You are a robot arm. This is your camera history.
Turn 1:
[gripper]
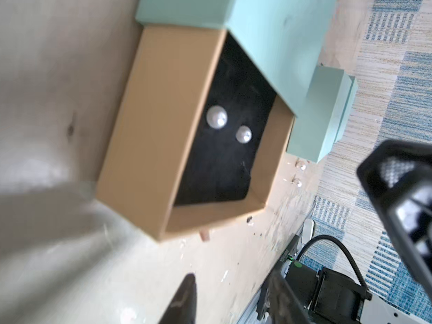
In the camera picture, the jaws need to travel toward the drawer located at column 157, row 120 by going up.
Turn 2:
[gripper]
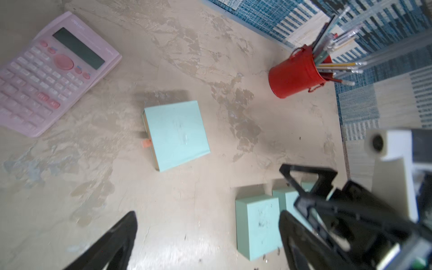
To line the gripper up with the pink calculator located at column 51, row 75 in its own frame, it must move 2.4 inches up.
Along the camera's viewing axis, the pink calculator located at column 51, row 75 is 7.3 inches out.
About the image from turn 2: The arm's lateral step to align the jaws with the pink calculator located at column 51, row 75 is 7.6 inches to the left.
